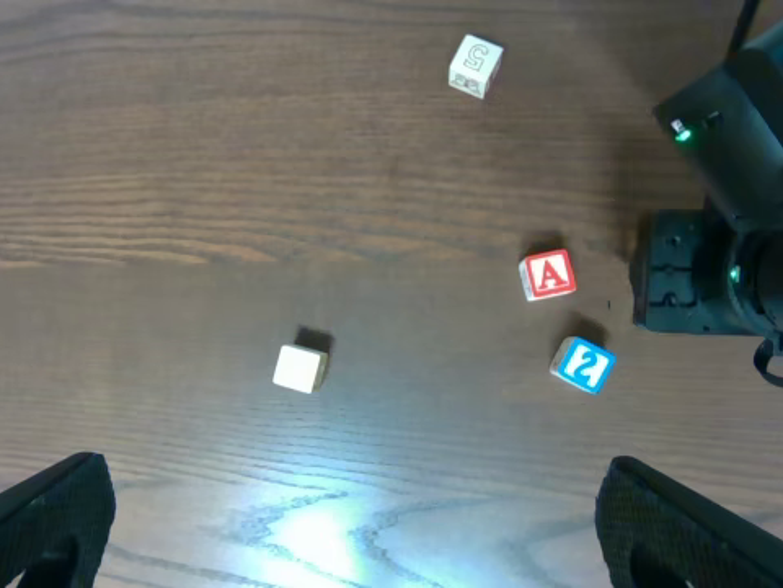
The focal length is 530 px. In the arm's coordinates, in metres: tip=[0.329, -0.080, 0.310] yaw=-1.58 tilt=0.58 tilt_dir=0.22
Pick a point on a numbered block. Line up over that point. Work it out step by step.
Numbered block: at (547, 275)
Where the gripper would land: (407, 381)
Offset right in the picture: about 0.098 m
Offset up in the picture: about 0.077 m
Picture right, in the arm's axes = (cos(yaw), sin(yaw)) = (cos(-1.58), sin(-1.58)) = (-0.009, -1.000)
Picture up, in the arm's axes = (-sin(yaw), cos(yaw)) = (1.000, -0.009)
Move = offset right * picture right + offset up * picture up = 0.098 * (-0.009, -1.000) + 0.077 * (1.000, -0.009) = (0.076, -0.099) m
New position = tip + move = (0.329, -0.080) + (0.076, -0.099) = (0.405, -0.179) m
Length of the move = sqrt(0.076^2 + (-0.099)^2) = 0.125 m
Lined up already (within 0.02 m)? 0.125 >= 0.02, so no
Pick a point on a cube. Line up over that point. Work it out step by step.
Cube: at (478, 57)
Where the gripper would land: (407, 381)
Offset right in the picture: about 0.054 m
Offset up in the picture: about 0.240 m
Picture right, in the arm's axes = (cos(yaw), sin(yaw)) = (cos(-1.58), sin(-1.58)) = (-0.009, -1.000)
Picture up, in the arm's axes = (-sin(yaw), cos(yaw)) = (1.000, -0.009)
Move = offset right * picture right + offset up * picture up = 0.054 * (-0.009, -1.000) + 0.240 * (1.000, -0.009) = (0.240, -0.056) m
New position = tip + move = (0.329, -0.080) + (0.240, -0.056) = (0.569, -0.136) m
Length of the move = sqrt(0.240^2 + (-0.056)^2) = 0.246 m
Lined up already (within 0.02 m)? 0.246 >= 0.02, so no
